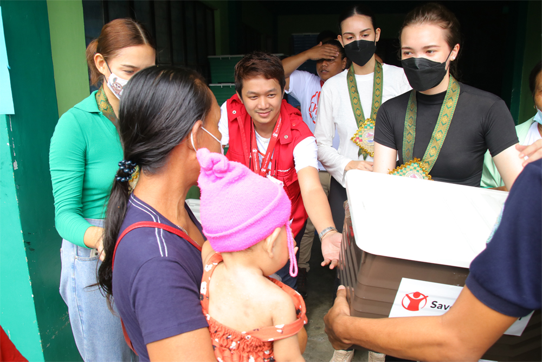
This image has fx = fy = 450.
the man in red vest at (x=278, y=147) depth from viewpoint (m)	1.46
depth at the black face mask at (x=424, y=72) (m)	1.22
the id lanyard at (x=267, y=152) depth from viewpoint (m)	1.44
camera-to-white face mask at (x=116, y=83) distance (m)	1.17
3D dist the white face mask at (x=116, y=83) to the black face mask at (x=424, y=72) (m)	0.82
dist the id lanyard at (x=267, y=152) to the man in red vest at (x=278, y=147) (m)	0.04
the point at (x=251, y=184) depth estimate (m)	0.79
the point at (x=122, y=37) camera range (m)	1.17
